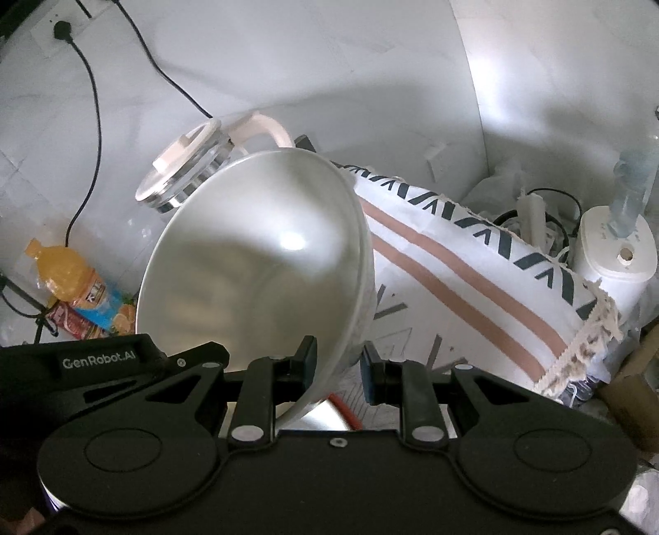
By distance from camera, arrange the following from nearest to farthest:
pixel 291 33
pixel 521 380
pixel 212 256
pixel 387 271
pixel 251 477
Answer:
pixel 251 477, pixel 212 256, pixel 521 380, pixel 387 271, pixel 291 33

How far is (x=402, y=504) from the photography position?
0.126 feet

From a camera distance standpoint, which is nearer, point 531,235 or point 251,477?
point 251,477

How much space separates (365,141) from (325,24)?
0.272 m

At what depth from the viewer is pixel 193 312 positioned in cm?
17.5

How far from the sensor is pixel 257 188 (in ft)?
0.549

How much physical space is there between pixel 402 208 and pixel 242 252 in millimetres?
251

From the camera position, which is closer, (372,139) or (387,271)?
(387,271)

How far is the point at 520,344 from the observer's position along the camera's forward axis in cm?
23.2

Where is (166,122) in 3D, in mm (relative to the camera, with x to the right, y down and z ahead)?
(-268, -235, 386)

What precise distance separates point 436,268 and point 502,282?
0.071m

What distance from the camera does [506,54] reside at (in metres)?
0.533

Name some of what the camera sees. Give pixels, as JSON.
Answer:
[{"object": "glass kettle", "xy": [185, 168]}]

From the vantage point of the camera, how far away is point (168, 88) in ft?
1.172

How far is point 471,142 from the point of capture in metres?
0.828

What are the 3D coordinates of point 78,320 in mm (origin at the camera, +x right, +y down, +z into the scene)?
(-450, 84, 387)

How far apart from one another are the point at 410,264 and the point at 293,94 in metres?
0.382

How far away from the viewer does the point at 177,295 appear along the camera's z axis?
6.67 inches
